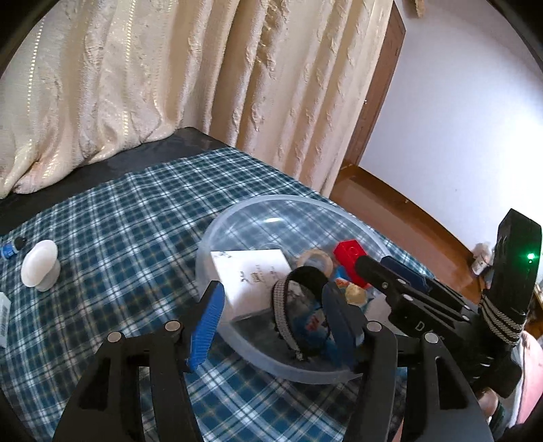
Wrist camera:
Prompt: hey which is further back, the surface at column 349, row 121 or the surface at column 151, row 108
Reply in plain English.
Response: The surface at column 349, row 121, I'd say.

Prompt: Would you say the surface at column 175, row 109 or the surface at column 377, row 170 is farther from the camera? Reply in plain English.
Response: The surface at column 377, row 170 is the farther one.

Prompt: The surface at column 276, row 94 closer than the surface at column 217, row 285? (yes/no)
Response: No.

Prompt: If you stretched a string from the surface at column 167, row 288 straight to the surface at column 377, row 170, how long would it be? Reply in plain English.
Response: 248.7 centimeters

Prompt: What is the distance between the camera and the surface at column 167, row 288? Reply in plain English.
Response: About 17.5 centimeters from the camera.

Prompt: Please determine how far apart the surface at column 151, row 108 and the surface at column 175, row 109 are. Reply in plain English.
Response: I get 6.1 centimeters.

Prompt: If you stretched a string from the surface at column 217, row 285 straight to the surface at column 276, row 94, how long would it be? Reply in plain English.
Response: Somewhere around 78.6 centimeters.

